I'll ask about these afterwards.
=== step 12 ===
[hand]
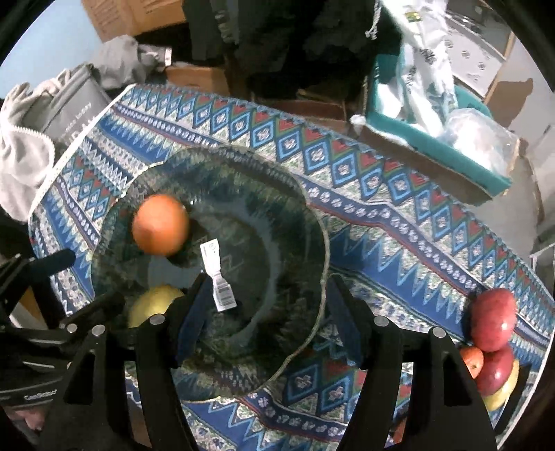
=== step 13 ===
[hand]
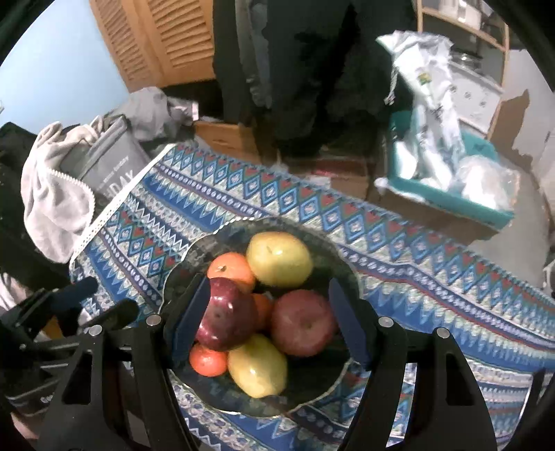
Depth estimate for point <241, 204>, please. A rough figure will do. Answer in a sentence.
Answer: Point <241, 204> has a depth from the camera of 0.35 m.
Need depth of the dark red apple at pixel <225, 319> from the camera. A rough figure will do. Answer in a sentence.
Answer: Seen from the camera, the dark red apple at pixel <225, 319> lies at a depth of 0.17 m.
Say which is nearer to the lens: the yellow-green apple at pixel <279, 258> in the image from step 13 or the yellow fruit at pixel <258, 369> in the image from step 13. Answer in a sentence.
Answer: The nearer to the camera, of the yellow-green apple at pixel <279, 258> in the image from step 13 and the yellow fruit at pixel <258, 369> in the image from step 13, is the yellow fruit.
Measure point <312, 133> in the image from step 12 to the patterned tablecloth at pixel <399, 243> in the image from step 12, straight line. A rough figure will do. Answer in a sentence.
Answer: Point <312, 133> in the image from step 12 and the patterned tablecloth at pixel <399, 243> in the image from step 12 sit about 0.16 m from each other.
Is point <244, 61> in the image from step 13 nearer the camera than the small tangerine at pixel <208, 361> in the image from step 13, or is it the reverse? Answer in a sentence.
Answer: In the comparison between point <244, 61> in the image from step 13 and the small tangerine at pixel <208, 361> in the image from step 13, the closer to the camera is the small tangerine at pixel <208, 361> in the image from step 13.
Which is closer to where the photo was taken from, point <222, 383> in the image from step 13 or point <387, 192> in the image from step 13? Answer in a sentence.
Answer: Comparing point <222, 383> in the image from step 13 and point <387, 192> in the image from step 13, the smaller distance from the camera belongs to point <222, 383> in the image from step 13.
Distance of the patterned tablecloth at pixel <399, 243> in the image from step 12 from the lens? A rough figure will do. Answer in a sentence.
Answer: The depth of the patterned tablecloth at pixel <399, 243> in the image from step 12 is 0.17 m.
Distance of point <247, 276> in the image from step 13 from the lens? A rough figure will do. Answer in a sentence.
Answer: The camera is separated from point <247, 276> in the image from step 13 by 0.24 m.
